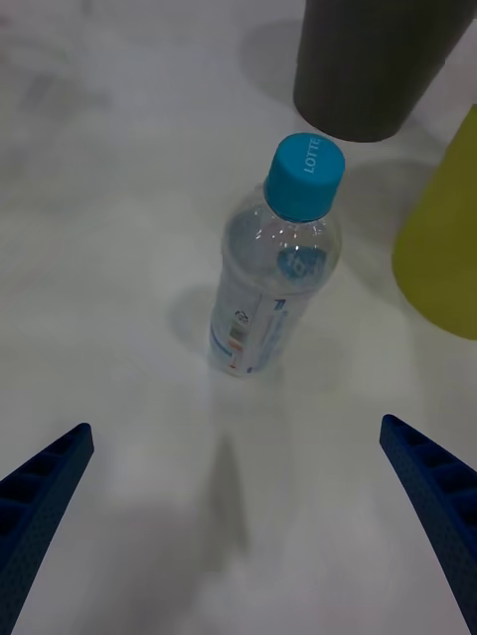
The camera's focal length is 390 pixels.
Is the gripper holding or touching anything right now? No, its fingers are open and empty
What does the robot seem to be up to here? Probably reaching to grasp the bottle
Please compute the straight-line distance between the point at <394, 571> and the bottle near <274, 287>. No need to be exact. 0.24 meters
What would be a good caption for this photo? A clear bottle with a blue cap stands on a pale surface in front of a gripper, near a dark container and a yellow-green one.
